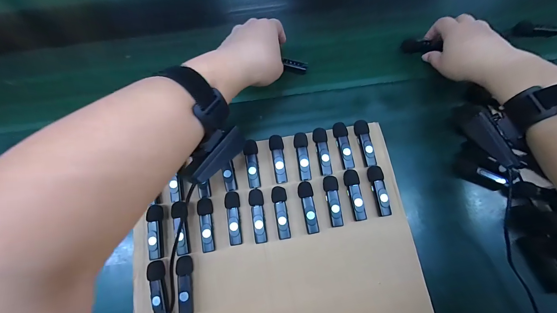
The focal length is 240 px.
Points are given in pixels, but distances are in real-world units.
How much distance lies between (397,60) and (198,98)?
0.340 metres

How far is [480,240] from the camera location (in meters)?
0.338

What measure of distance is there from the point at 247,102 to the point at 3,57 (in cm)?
79.6

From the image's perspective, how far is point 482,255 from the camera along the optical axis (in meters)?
0.334

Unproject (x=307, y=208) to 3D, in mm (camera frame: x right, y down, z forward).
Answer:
(36, 66, 307)

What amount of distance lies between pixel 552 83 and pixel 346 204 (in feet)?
0.766

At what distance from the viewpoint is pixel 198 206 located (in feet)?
1.022

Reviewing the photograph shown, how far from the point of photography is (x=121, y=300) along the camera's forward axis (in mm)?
285

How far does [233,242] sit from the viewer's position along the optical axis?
0.302 metres

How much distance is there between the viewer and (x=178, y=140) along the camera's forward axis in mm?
180

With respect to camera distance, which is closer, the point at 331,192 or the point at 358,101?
the point at 331,192

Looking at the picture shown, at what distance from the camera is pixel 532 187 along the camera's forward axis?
0.316 meters

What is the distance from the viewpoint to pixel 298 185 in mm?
321

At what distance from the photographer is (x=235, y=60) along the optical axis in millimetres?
230

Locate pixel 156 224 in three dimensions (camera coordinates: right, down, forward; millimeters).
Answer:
(-153, 85, 306)

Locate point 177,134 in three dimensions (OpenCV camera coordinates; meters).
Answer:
(-0.074, -0.016, 0.177)

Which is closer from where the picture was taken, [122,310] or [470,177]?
[122,310]

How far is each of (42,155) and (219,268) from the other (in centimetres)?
23.0

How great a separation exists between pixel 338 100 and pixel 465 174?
0.205 metres

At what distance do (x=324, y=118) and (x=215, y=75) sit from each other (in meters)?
0.187

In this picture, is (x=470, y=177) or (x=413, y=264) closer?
(x=413, y=264)
